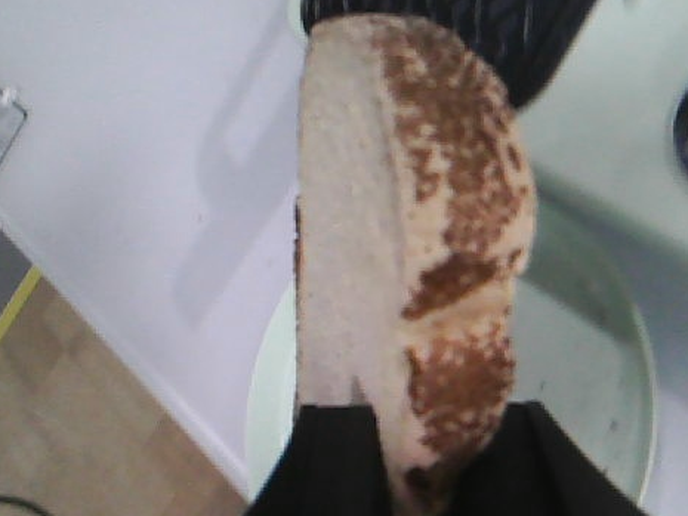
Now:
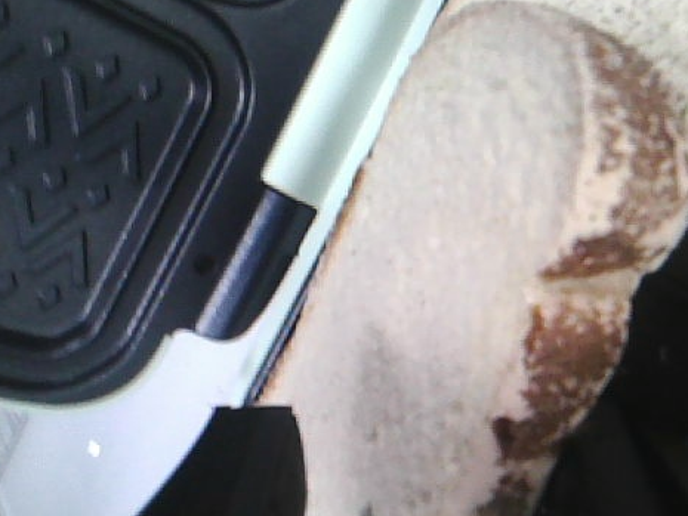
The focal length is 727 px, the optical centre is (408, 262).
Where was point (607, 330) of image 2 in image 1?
moved
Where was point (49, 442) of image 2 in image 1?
[49, 146]
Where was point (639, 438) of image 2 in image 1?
on the gripper
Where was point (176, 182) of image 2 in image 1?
out of view
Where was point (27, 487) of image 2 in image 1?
[25, 184]
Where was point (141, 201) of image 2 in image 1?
out of view
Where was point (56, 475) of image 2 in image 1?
[61, 166]
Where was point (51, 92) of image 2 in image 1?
out of view
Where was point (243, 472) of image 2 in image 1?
on the gripper
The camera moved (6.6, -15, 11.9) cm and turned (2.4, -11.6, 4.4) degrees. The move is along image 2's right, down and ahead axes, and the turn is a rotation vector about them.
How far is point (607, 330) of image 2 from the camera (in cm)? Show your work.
In image 1: it moved, so can't triangulate
Estimated depth ≈ 10.1 cm
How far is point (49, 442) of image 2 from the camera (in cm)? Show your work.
In image 1: (49, 146)
Lens distortion: small
Without the rotation = (49, 146) rotated by (-2.4, 11.6, -4.4) degrees = (213, 205)
Parallax in y = 205 - 442 = -237 px
Pixels from centre = 205 - 262 = -57 px
Depth = (focal length · move down - pixels from centre · move ahead) / parallax = (727 · (-15) - (-57) · 11.9) / (-237) = (-10905 - (-678.3)) / (-237) = -10226.7 / (-237) = 43.2 cm
